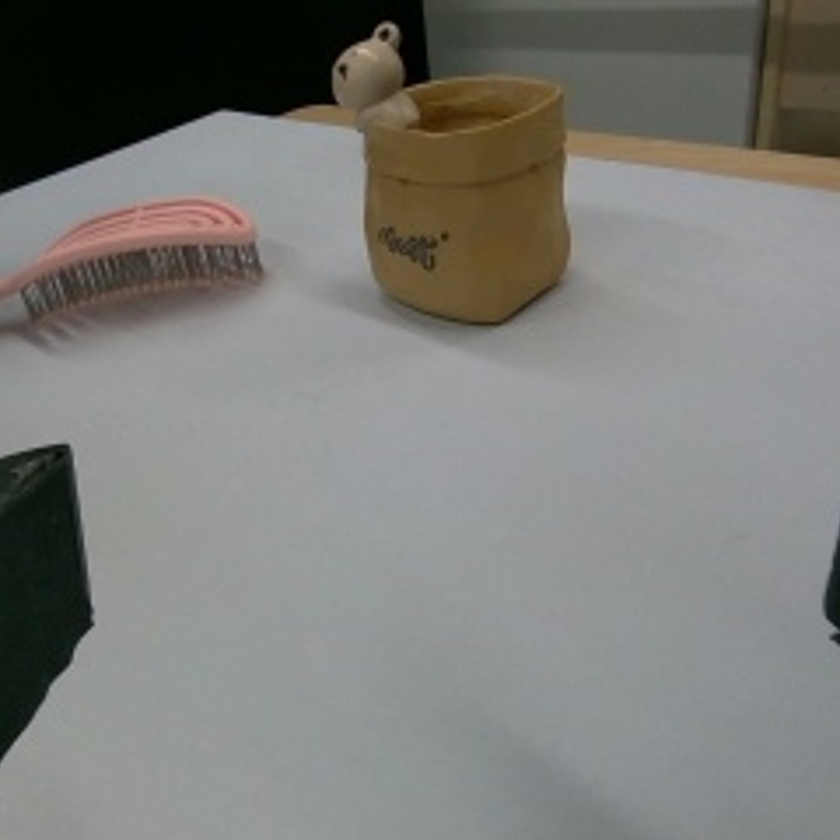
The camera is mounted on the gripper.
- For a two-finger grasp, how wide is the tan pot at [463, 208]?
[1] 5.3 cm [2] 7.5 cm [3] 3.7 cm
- 2
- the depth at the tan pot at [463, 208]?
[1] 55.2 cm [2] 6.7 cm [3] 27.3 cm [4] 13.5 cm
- 3
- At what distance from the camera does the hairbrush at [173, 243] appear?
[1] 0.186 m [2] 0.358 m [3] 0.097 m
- 2
